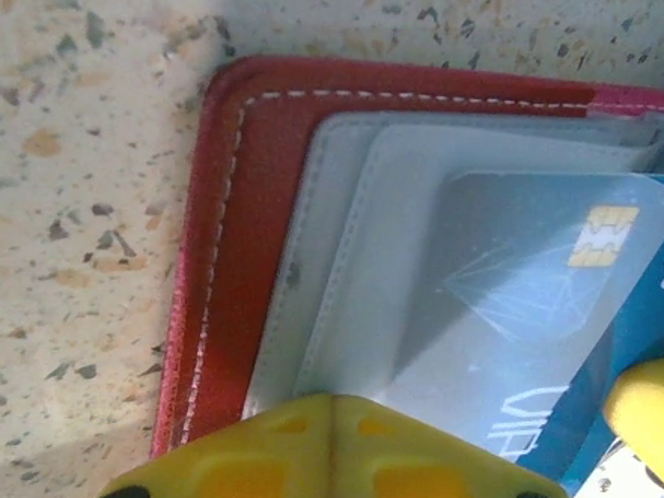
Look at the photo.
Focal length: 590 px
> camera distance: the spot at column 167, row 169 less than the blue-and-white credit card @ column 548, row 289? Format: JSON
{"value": true}
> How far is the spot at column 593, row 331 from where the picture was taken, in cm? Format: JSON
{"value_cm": 10.4}
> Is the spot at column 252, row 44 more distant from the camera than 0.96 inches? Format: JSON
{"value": true}
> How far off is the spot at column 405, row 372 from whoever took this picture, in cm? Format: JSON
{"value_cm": 9.8}
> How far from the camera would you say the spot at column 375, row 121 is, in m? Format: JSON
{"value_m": 0.069}
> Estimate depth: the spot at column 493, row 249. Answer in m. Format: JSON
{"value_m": 0.090}
